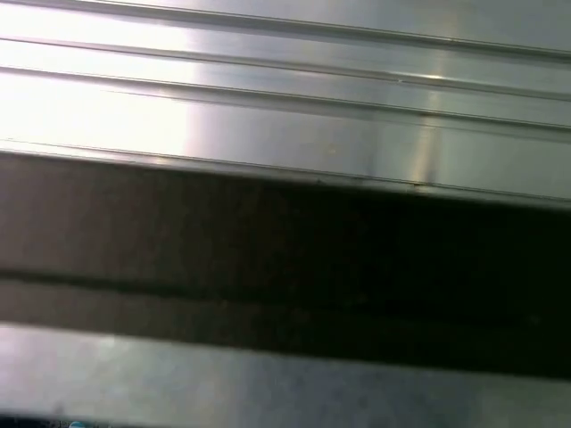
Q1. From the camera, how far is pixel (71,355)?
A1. 18.3 cm

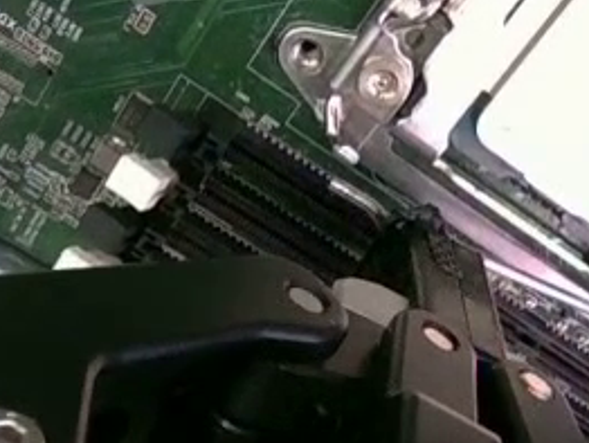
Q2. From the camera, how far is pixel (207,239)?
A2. 17.0 cm

